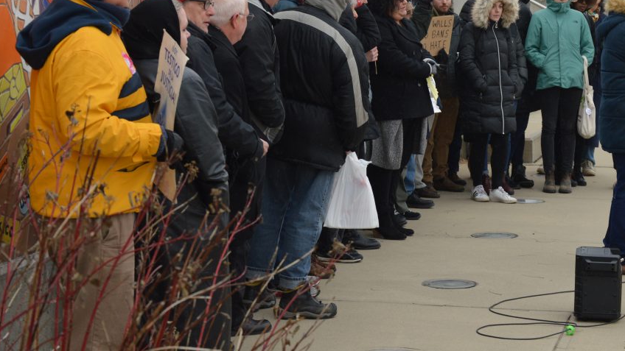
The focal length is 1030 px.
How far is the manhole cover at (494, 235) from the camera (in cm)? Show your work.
Opposite edges: (470, 235), (517, 235)
Real size: about 38.1 cm
Size in pixels = 517 - 470 = 47 px
Distance from the camera = focal length * real size / size in pixels = 1030 * 38.1 / 47 = 835.0 cm
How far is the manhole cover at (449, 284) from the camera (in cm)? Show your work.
Opposite edges: (422, 284), (477, 284)
Real size: about 36.3 cm
Size in pixels = 477 - 422 = 55 px
Distance from the camera = focal length * real size / size in pixels = 1030 * 36.3 / 55 = 679.8 cm
